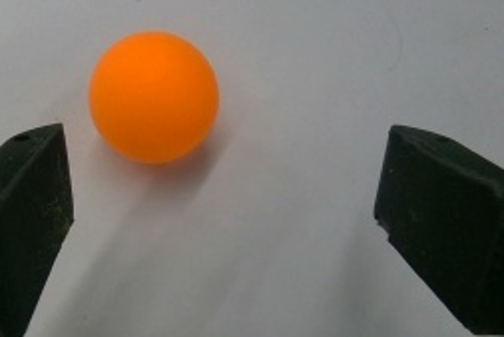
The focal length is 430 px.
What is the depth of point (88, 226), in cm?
13.7
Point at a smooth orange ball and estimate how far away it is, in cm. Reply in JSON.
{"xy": [154, 84], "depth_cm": 12.0}
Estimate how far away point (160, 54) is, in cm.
12.2
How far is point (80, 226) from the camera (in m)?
0.14
